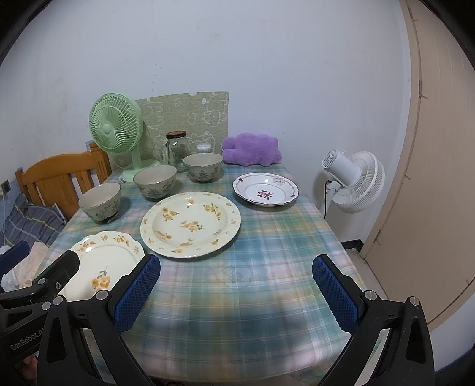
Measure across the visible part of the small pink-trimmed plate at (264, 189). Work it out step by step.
Actual size: about 17.2 cm
Edge pixels: (232, 185), (298, 194)
Size in the image = sqrt((298 - 232)^2 + (194 - 185)^2) = 67 px
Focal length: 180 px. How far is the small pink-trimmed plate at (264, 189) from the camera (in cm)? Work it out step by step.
Depth = focal length * actual size / size in the image = 180 * 17.2 / 67 = 46.2 cm
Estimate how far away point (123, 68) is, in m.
0.474
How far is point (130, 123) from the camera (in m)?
0.433
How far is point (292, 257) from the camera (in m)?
0.316
